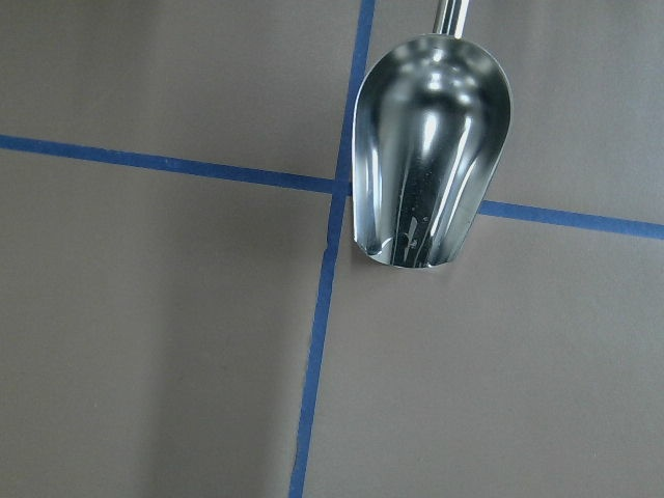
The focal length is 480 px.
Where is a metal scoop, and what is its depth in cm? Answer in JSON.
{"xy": [431, 156], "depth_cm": 31.0}
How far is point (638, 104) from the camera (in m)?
0.337
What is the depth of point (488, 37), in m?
0.341
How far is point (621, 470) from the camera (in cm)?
33.7
